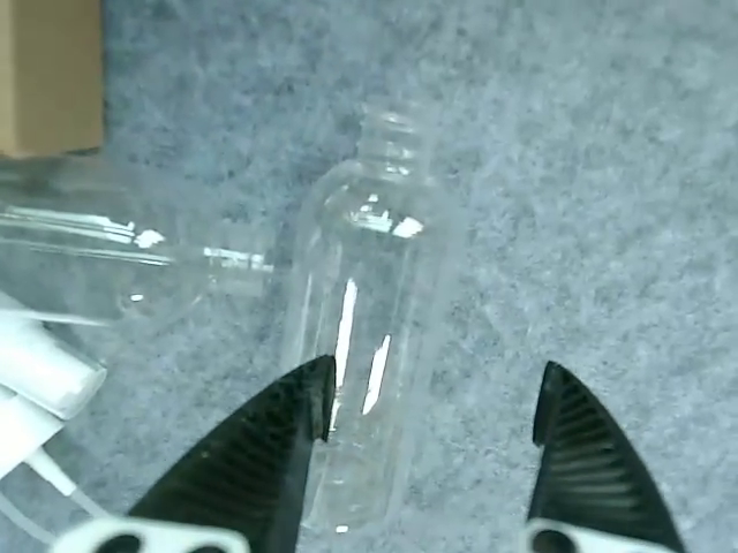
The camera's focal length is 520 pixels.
Input: camera to the surface at (414, 530) distance pls
I need it in centimetres. Answer in a sentence.
Output: The photo places the surface at (414, 530) at a depth of 18.6 cm.
Input: What's the distance between the surface at (364, 410) and the surface at (634, 31), in centimetres? Answer in a sentence.
Output: The segment joining the surface at (364, 410) and the surface at (634, 31) has a length of 13.5 cm.
Input: Please tell me the depth of the surface at (364, 410) as seen from the camera. I need it in centimetres. Answer in a sentence.
Output: The photo places the surface at (364, 410) at a depth of 17.1 cm.
Input: Is the surface at (539, 107) less than 40 cm from the camera?
Output: Yes.
Input: Compute the depth of the surface at (716, 522) in camera coordinates. I need it in centimetres. Answer in a sentence.
Output: Measured from the camera, the surface at (716, 522) is 18.9 cm away.
Input: How far does the surface at (634, 31) lie from the point of view of this shot, in centimetres? Answer in a sentence.
Output: From the viewpoint of this photo, the surface at (634, 31) is 13.9 cm away.
Input: What's the distance to the surface at (533, 243) from the camera position, in centimetres? Answer in a sentence.
Output: Measured from the camera, the surface at (533, 243) is 15.6 cm away.
